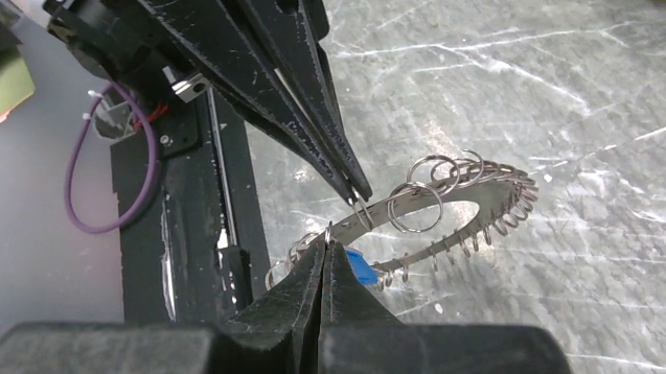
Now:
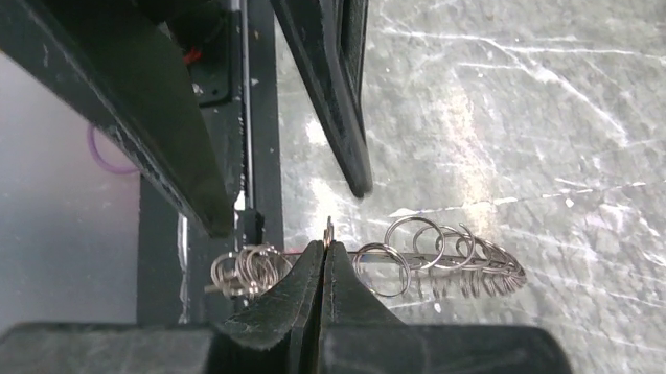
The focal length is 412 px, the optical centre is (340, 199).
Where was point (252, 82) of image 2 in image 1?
[221, 126]
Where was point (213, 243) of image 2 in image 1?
[200, 287]
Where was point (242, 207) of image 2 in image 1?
[224, 245]
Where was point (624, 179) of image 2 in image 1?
[595, 145]
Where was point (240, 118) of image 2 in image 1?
[213, 160]
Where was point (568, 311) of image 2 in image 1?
[572, 286]
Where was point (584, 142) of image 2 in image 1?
[549, 119]
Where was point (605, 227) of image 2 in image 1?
[589, 194]
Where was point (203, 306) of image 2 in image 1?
hidden
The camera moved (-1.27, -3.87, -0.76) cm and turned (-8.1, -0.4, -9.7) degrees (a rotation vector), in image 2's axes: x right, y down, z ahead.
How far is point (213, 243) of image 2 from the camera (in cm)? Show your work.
Match in image 1: (200, 287)
Lens distortion: small
Without the rotation = (200, 287) rotated by (8.1, 0.4, 9.7) degrees = (198, 204)
Parallax in y = 204 - 243 = -39 px
Pixels from centre = 204 - 199 = 5 px
Depth = (focal length * move down - pixels from centre * move ahead) / parallax = (412 * (-3.87) - 5 * (-0.76)) / (-39) = (-1594.44 - (-3.8)) / (-39) = -1590.64 / (-39) = 40.8 cm
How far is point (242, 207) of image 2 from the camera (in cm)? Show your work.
Match in image 1: (224, 245)
Lens distortion: small
Without the rotation = (224, 245) rotated by (8.1, 0.4, 9.7) degrees = (226, 167)
Parallax in y = 167 - 207 = -40 px
Pixels from centre = 167 - 199 = -32 px
Depth = (focal length * move down - pixels from centre * move ahead) / parallax = (412 * (-3.87) - (-32) * (-0.76)) / (-40) = (-1594.44 - 24.32) / (-40) = -1618.76 / (-40) = 40.5 cm
